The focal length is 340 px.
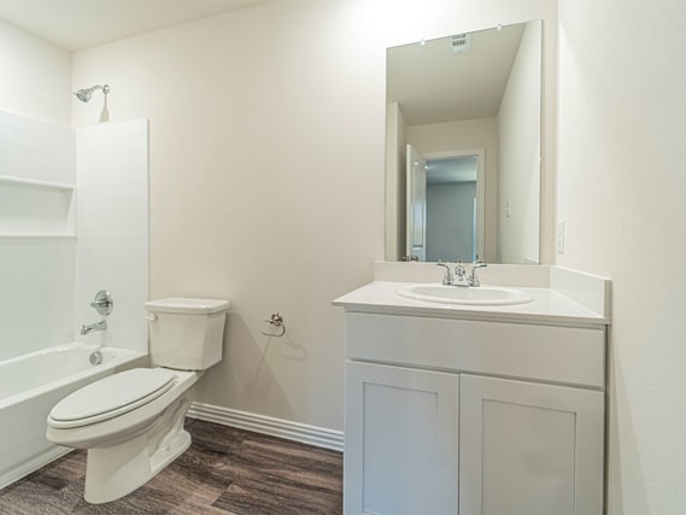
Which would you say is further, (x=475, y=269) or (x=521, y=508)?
(x=475, y=269)

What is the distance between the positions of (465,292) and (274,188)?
1159 mm

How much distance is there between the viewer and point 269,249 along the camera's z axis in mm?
1927

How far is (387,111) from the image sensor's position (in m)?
1.67

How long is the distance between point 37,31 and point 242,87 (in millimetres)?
1491

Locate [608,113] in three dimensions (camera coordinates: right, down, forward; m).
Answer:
(0.76, -0.41, 0.93)

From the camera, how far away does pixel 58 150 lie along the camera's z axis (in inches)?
93.0

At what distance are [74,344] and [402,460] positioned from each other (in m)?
2.43

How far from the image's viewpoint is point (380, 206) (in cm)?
169

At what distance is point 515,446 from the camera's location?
40.2 inches

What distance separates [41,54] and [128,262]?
1.49 m

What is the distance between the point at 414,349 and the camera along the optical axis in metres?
1.13

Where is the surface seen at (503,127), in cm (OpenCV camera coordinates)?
(75, -61, 154)

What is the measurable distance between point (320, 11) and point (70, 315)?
8.39 feet

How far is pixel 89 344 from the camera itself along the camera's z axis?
95.0 inches

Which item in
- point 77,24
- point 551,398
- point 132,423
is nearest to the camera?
point 551,398

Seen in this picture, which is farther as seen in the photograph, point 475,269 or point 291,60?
point 291,60

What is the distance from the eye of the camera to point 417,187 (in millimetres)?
1684

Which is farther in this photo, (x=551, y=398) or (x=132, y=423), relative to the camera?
(x=132, y=423)

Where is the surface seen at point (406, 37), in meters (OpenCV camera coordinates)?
(0.31, -1.06, 1.62)

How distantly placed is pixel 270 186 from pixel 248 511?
60.2 inches

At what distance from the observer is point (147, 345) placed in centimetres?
227

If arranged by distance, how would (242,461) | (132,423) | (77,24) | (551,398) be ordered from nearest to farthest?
(551,398) < (132,423) < (242,461) < (77,24)
